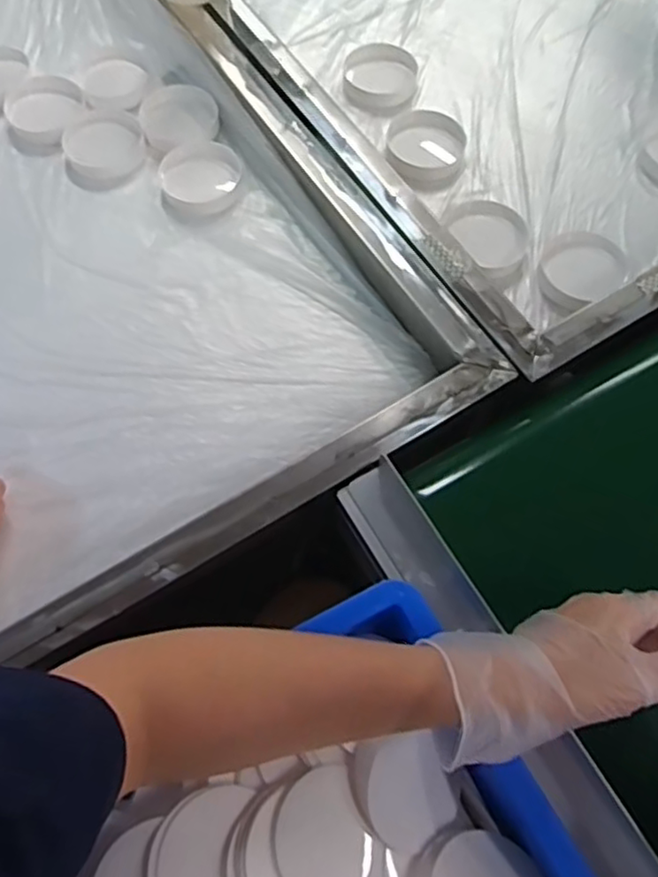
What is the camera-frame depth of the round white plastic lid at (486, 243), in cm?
59.1
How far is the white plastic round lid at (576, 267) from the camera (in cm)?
57.8
